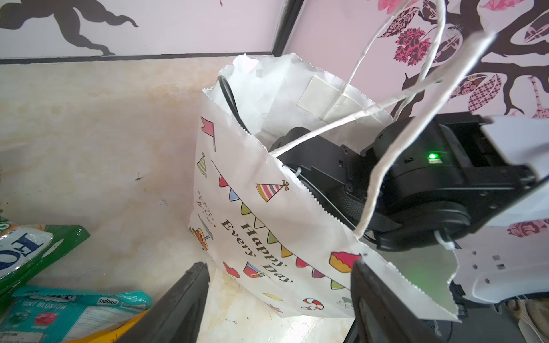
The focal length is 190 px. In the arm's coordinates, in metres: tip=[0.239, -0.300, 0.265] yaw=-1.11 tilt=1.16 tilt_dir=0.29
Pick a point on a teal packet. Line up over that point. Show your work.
Teal packet: pixel (74, 309)
Spot straight below the gripper: (209, 307)
Gap right in the picture ≈ -0.147 m
Gap up in the picture ≈ -0.004 m
Picture right, in the arm's axes = (cos(yaw), sin(yaw)) = (cos(-1.11), sin(-1.11)) = (0.445, -0.896)
Picture up, in the arm's axes = (-sin(yaw), cos(yaw)) = (0.896, 0.445)
Move = gap right · picture right + gap up · picture up = -0.147 · (0.445, -0.896) + (-0.004) · (0.896, 0.445) = (-0.069, 0.130) m
New position = tip + move = (0.239, -0.300) + (-0.069, 0.130) = (0.170, -0.170) m
Distance to move = √((-0.069)² + 0.130²) = 0.147 m
Lined up to begin with (within 0.02 m)? 0.147 ≥ 0.02, so no
